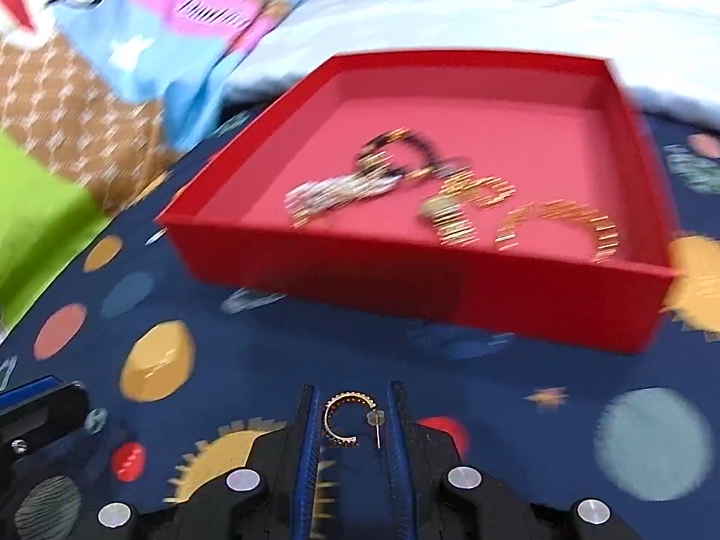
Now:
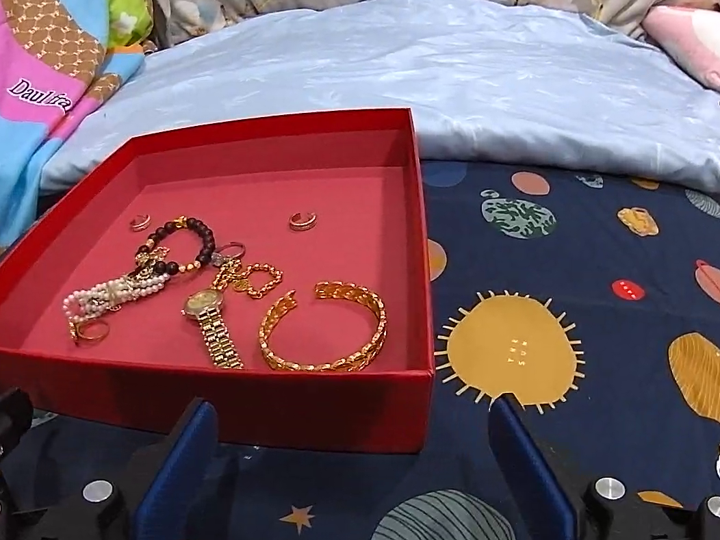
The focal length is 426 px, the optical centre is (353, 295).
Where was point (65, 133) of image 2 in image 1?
[245, 49]
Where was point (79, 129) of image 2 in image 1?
[259, 45]
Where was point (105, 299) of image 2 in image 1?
[333, 194]
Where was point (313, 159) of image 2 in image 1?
[515, 93]
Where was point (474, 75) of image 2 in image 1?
[648, 35]
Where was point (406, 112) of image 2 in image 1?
[604, 62]
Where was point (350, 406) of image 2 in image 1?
[607, 297]
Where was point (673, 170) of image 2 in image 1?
out of view
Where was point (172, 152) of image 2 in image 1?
[376, 72]
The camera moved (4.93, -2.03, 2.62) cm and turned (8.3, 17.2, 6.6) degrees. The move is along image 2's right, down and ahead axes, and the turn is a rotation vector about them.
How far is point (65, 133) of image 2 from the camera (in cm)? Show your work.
Match in image 1: (245, 49)
Lens distortion: too large to triangulate
Depth ≈ 38.9 cm
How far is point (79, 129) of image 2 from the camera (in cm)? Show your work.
Match in image 1: (259, 45)
Lens distortion: too large to triangulate
Depth ≈ 41.1 cm
